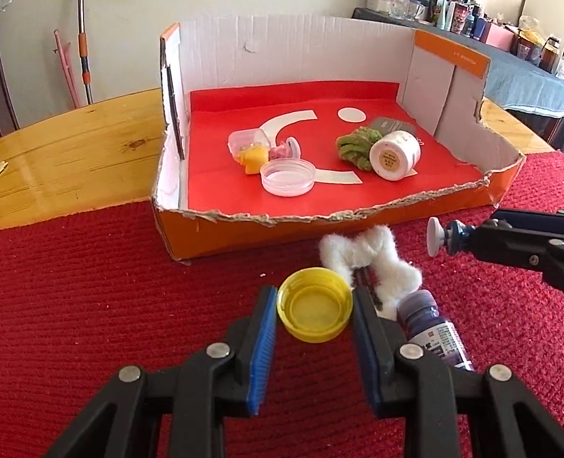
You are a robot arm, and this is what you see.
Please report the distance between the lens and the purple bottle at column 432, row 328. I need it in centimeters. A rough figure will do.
13 centimeters, roughly.
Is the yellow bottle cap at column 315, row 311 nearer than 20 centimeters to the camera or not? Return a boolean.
true
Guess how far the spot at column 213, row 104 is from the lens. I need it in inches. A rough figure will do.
The camera is 12 inches from the spot at column 213, row 104.
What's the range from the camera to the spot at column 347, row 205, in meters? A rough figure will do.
0.21 meters or so.
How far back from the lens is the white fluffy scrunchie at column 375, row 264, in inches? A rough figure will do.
I'd estimate 7 inches.
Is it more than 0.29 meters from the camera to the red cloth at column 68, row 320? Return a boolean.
false
